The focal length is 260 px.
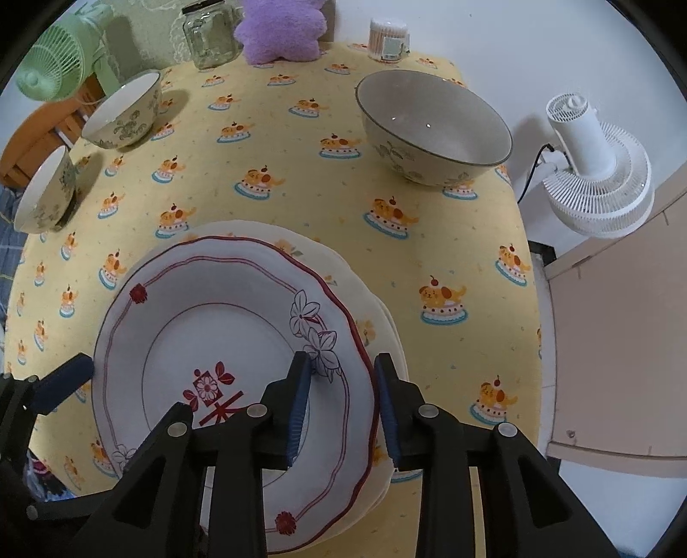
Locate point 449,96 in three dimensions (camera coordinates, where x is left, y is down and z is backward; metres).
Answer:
(-0.097, -0.177, -0.174)

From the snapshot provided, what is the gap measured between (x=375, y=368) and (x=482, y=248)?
0.152m

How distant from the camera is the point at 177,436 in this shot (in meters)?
0.061

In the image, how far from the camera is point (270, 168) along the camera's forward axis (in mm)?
210

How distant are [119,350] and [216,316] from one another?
74 mm

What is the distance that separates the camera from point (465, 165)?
0.136m

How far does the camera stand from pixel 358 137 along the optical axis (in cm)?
22.4

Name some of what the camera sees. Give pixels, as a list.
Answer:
- white fan [597,171]
- beige cabinet [618,334]

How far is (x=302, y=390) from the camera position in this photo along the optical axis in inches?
3.84

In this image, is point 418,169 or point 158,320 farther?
point 418,169

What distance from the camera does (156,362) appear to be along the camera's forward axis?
0.133 meters

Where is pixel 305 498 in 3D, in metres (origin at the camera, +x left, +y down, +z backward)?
(0.018, 0.102, -0.103)

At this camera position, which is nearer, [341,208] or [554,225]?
[341,208]

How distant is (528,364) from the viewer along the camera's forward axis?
172 millimetres

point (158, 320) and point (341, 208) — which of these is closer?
point (158, 320)

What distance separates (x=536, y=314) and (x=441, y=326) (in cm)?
10.0

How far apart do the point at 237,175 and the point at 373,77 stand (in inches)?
5.73

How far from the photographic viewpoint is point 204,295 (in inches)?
5.51
